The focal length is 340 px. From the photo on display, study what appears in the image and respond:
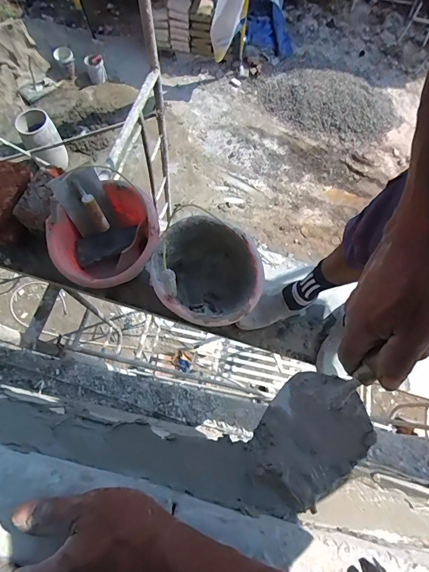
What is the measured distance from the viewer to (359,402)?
13.92 inches

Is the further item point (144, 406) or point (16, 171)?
point (144, 406)

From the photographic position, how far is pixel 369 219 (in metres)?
0.699

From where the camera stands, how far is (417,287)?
26.6 centimetres

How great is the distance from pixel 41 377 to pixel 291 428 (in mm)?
1327

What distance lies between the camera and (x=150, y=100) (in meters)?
1.503

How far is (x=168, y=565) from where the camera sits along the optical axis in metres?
0.222

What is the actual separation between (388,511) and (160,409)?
1156 mm

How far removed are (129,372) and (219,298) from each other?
1427 mm

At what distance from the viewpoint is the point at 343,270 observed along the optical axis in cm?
81.5

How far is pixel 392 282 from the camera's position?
274 millimetres

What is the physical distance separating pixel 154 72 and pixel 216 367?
2.057 meters

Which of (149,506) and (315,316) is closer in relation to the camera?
(149,506)

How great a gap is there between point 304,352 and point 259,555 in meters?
0.766

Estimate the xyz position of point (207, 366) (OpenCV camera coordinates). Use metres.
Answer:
(-0.055, 0.625, 2.734)

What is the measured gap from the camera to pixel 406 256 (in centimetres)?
27.2

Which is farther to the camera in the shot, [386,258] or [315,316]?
[315,316]

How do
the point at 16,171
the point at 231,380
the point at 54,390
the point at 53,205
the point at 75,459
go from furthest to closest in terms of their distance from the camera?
the point at 231,380
the point at 54,390
the point at 16,171
the point at 53,205
the point at 75,459

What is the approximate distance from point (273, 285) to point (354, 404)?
72.6cm

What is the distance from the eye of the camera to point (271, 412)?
37.2 cm

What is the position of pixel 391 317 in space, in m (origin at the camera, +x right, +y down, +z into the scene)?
(0.139, 0.024, 0.275)

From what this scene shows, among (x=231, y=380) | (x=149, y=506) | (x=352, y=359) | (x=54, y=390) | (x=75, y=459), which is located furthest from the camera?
(x=231, y=380)

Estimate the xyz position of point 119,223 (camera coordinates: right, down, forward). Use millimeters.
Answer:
(-294, -195, 1042)
